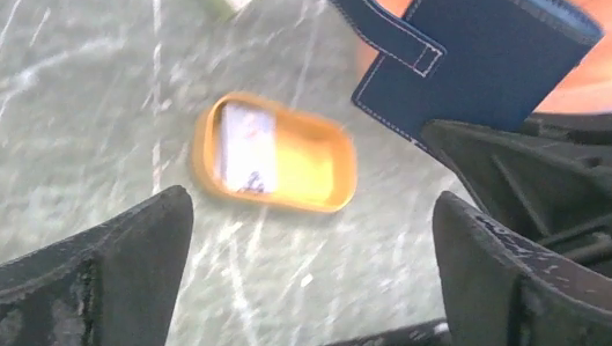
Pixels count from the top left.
Between pixel <410, 164> and pixel <235, 171>, the one lying at greater depth is pixel <410, 164>.
Measured from the camera, the farther of pixel <199, 22> and pixel <520, 57> is pixel <199, 22>.
In camera coordinates, pixel <591, 245> has a depth of 0.215 m.
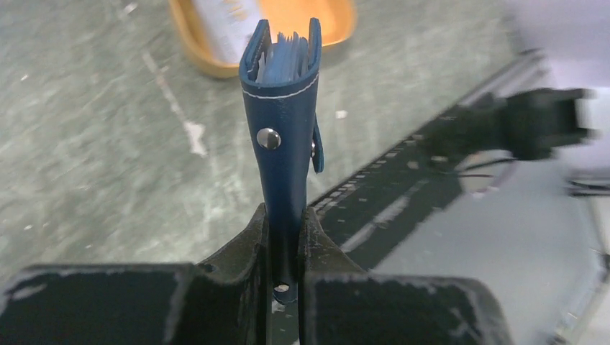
Between pixel <229, 205> and pixel <484, 60>, the one lying at greater depth is pixel <484, 60>.
Measured from the camera, the farther of pixel <315, 242> and pixel <130, 248> is pixel <130, 248>.
In camera coordinates, pixel <17, 142> has a depth of 0.244 m.
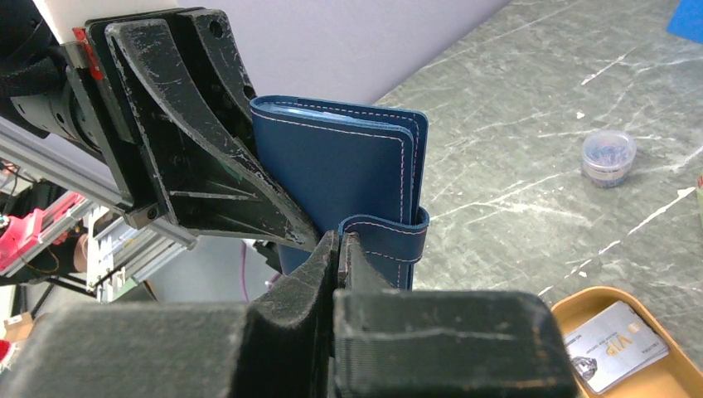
Between pixel <201, 48> and pixel <684, 70>, the one lying at greater depth is pixel <684, 70>.
Measured from the camera, the farther of pixel <80, 101> and pixel <61, 107> is pixel <61, 107>.
In camera coordinates, pixel <240, 75> has a depth of 0.178 m.
